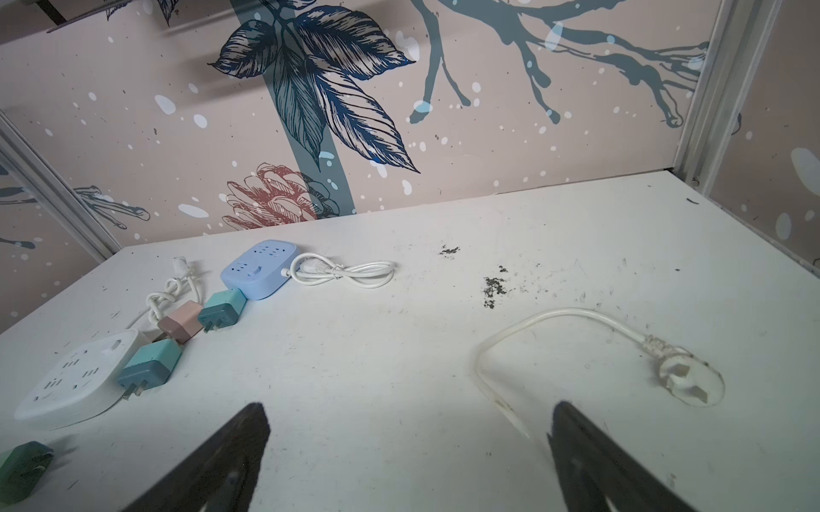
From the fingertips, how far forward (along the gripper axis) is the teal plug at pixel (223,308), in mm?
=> 239 millimetres
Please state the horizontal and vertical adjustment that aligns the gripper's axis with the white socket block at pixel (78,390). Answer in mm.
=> 349 millimetres left and 173 millimetres down
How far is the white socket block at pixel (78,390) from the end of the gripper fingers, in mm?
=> 418 millimetres
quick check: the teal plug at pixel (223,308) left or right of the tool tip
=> left
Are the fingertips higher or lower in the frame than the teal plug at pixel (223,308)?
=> lower
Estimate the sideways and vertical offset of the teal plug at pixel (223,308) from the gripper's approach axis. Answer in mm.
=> 234 millimetres left and 139 millimetres down
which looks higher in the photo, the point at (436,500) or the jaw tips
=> the jaw tips
